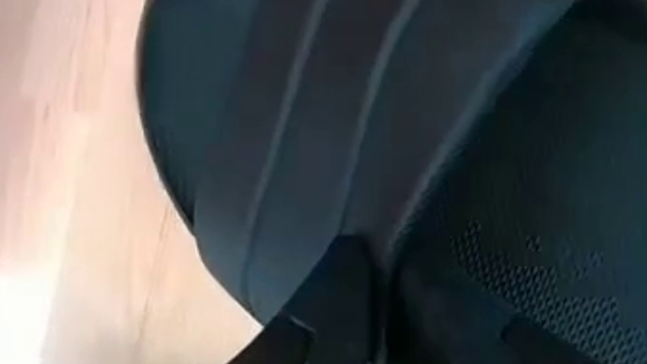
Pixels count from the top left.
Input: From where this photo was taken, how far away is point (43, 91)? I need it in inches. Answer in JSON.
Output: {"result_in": 9.8}
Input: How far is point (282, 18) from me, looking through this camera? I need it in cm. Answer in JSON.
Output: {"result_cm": 12.9}
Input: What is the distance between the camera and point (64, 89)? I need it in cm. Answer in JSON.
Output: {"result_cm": 24.2}
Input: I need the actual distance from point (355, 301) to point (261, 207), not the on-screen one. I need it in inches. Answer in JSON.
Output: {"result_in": 2.1}
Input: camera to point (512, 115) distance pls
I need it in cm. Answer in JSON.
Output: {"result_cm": 13.2}
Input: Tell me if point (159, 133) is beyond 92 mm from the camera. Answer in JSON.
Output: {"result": true}
